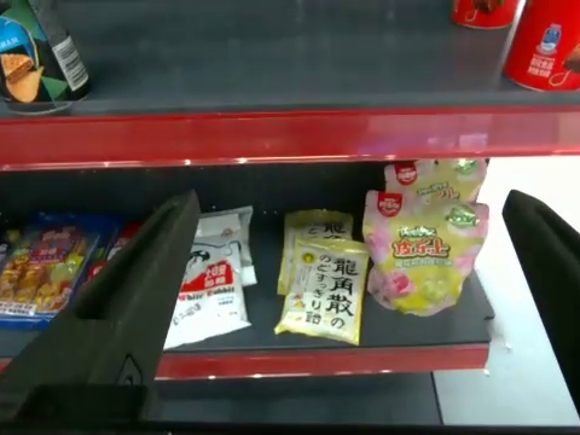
How far is the red can at x=560, y=41 from me, looking through this camera? Use m.
Answer: 0.278
Please compute the straight-line distance between point x=562, y=105 and the red can at x=560, y=41. Use m.
Answer: 0.047
Would you say the green can at x=15, y=51 sits under 0.19 meters away from the camera? Reply YES or NO.
Answer: NO.
Report the depth value at point x=366, y=303. Use m.
Answer: 0.658
